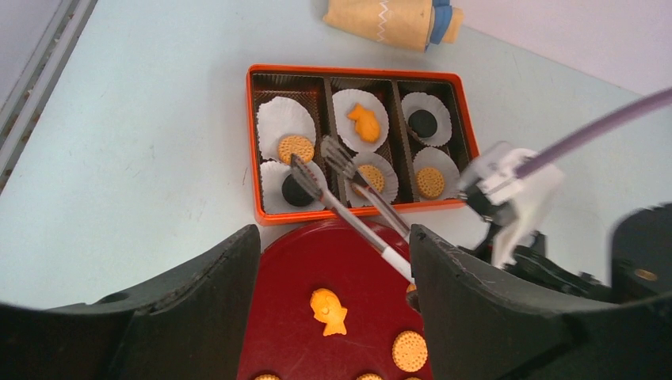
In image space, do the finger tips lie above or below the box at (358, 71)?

below

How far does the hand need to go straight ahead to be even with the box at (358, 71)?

35.2 cm

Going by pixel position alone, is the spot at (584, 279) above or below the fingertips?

below

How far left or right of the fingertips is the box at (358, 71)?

3.2 cm right

